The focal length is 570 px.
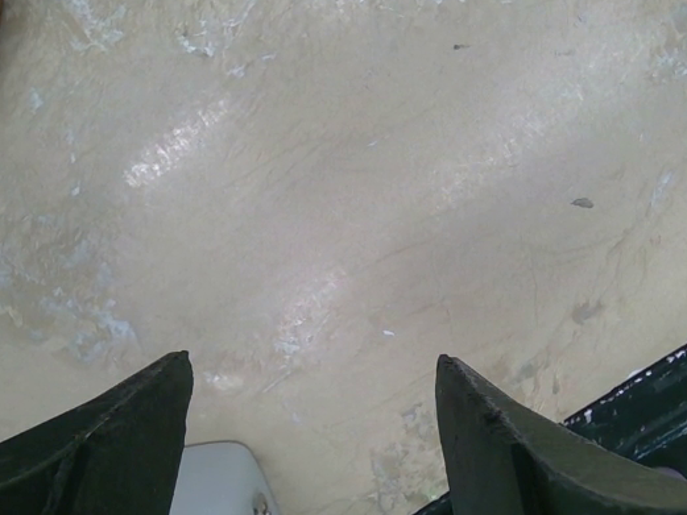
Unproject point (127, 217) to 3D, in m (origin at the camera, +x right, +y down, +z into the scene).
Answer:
(-0.126, -0.023, 0.332)

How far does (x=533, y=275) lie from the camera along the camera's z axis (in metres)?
0.369

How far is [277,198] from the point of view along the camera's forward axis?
0.335 meters

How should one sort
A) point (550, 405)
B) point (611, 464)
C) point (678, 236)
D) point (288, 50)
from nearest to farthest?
1. point (611, 464)
2. point (288, 50)
3. point (678, 236)
4. point (550, 405)

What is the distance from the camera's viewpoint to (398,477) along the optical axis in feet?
1.371

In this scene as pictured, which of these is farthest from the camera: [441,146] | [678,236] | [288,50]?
[678,236]

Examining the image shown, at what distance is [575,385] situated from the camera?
40.3cm

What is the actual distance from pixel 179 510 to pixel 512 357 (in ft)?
0.787

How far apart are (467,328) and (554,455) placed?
0.990 ft

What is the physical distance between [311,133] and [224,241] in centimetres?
8.3

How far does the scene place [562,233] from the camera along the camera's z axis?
36.1 cm

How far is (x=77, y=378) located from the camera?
36.5 centimetres

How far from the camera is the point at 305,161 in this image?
1.081ft

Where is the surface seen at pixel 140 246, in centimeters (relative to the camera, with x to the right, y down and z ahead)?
(-12.1, -0.6, 33.8)

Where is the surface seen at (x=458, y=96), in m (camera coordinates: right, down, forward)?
(0.065, -0.091, 0.325)

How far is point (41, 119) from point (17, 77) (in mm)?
23

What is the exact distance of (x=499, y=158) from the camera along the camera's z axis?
339 millimetres

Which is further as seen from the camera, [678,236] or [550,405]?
[550,405]

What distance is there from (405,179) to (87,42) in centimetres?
18.8

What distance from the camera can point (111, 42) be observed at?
0.980 feet

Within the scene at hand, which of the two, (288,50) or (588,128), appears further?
(588,128)

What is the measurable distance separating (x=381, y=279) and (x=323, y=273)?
1.46 inches

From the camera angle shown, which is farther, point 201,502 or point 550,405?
point 550,405
